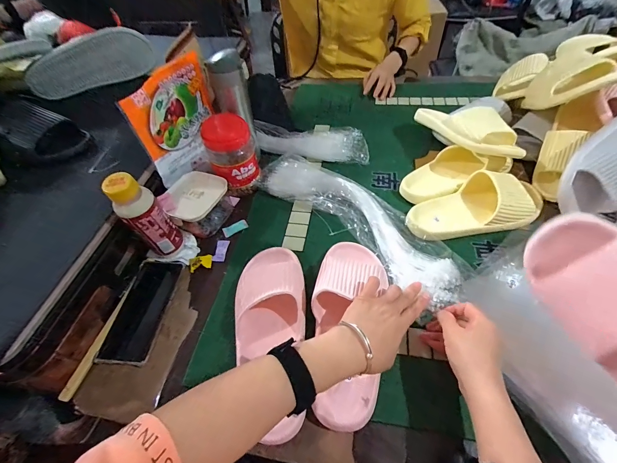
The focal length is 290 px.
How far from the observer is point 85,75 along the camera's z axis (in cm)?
67.0

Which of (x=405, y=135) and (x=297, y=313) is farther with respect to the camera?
(x=405, y=135)

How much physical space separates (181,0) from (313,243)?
2.571ft

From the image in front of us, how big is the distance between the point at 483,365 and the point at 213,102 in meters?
0.609

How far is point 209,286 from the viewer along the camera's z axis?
48.5cm

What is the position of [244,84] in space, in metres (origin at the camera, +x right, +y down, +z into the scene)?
(-0.119, -0.275, 0.552)

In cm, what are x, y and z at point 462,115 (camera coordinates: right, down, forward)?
(28.6, -21.6, 54.7)

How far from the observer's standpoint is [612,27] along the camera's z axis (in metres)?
1.806

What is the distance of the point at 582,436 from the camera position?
318 mm

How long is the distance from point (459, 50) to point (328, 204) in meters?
0.963

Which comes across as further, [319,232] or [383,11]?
[383,11]

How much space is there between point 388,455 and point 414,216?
1.165 ft

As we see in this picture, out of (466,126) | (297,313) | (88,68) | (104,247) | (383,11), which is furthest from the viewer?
(383,11)

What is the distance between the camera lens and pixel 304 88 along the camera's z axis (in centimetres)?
88.6

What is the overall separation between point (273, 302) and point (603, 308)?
352 millimetres

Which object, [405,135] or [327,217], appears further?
[405,135]

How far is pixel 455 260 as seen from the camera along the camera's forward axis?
1.520 feet

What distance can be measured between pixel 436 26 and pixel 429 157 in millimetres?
1427

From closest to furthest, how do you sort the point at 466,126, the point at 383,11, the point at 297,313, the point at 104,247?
the point at 297,313 → the point at 104,247 → the point at 466,126 → the point at 383,11

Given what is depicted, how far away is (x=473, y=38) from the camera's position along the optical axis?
107.9 cm

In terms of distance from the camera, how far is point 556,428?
32.3 centimetres

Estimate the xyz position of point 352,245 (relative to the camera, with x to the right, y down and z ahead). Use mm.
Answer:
(73, 24, 482)

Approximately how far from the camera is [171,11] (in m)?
0.785
